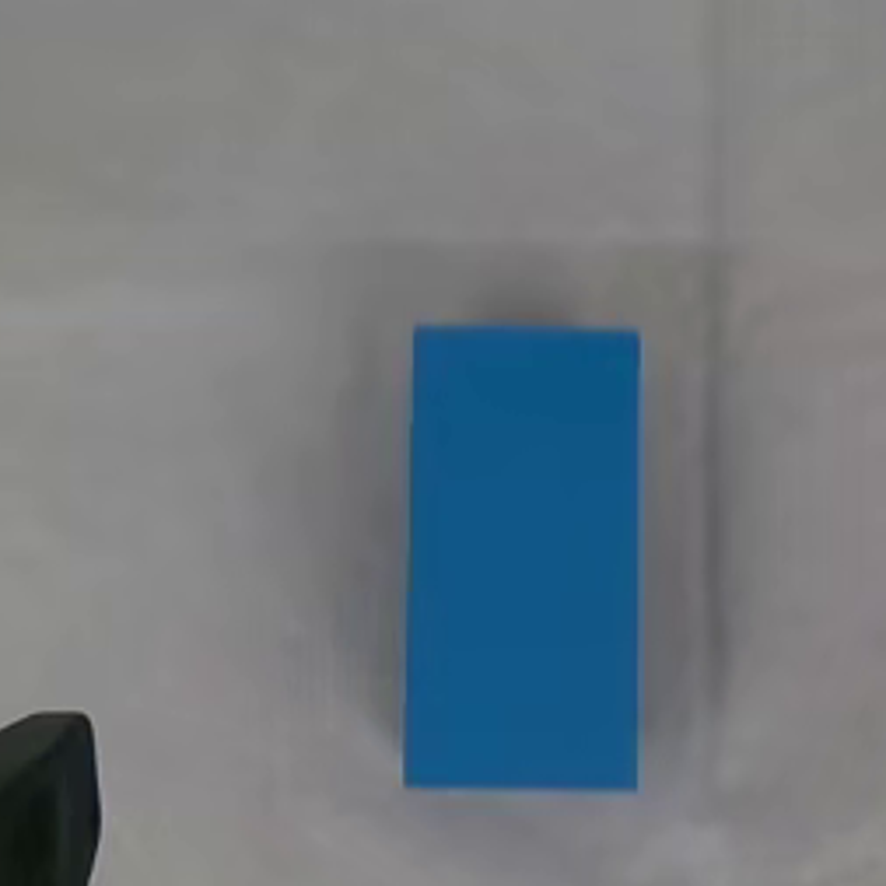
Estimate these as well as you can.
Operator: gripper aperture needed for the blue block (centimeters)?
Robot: 3.8
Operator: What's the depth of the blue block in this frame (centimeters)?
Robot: 23.2
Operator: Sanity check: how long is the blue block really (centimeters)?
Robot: 7.7
